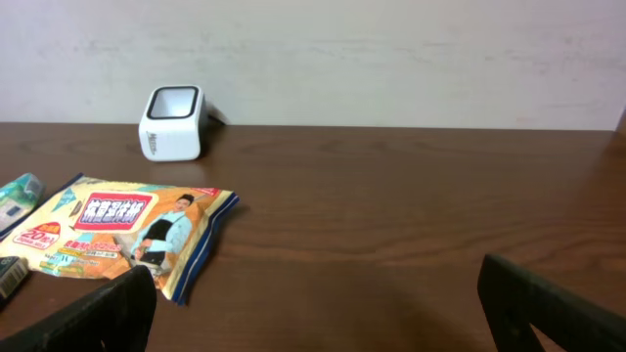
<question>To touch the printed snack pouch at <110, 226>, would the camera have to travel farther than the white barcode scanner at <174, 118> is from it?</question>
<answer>No.</answer>
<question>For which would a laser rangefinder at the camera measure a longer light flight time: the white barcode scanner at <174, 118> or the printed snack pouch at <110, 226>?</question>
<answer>The white barcode scanner.</answer>
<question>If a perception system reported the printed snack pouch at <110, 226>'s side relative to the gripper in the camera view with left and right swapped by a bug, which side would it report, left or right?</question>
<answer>Right.</answer>
